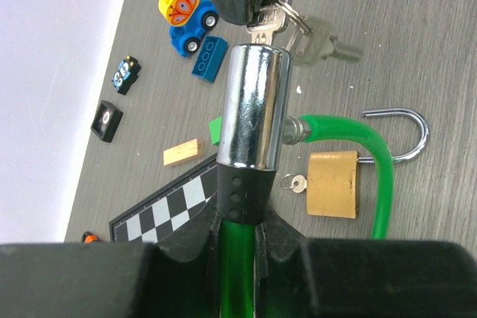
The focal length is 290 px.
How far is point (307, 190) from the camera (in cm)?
29.8
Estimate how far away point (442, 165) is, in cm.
24.7
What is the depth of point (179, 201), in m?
0.406
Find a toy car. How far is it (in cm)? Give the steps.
Position in the image: (124, 76)
Edges: (117, 91), (135, 59)
Apparent size = sqrt((135 - 117)^2 + (91 - 59)^2) = 37 px
True size ≈ 7.4 cm
Distance from the camera = focal length * true size / apparent size = 290 * 7.4 / 37 = 58.0 cm
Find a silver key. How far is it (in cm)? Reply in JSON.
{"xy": [269, 24], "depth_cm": 10.0}
